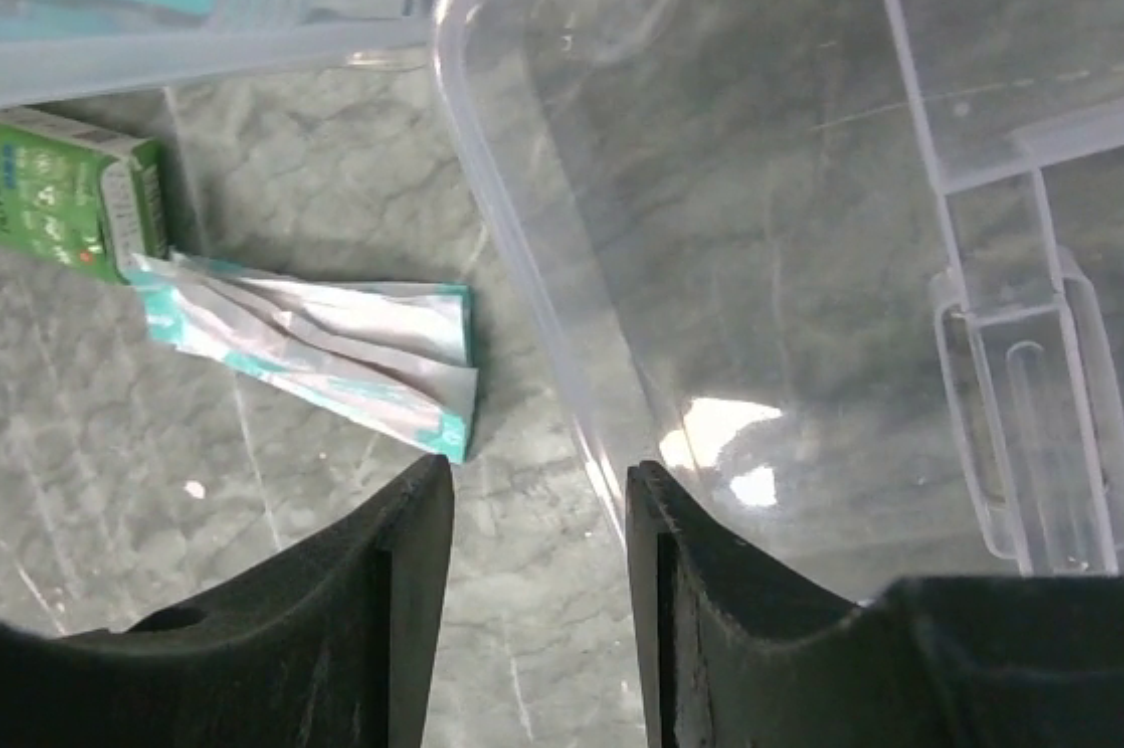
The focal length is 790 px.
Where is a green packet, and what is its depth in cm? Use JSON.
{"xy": [25, 179], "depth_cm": 18.3}
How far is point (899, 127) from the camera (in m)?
0.134
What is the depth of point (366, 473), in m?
0.212
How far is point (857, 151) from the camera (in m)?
0.138
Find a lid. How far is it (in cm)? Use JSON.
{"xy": [833, 175], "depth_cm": 14.1}
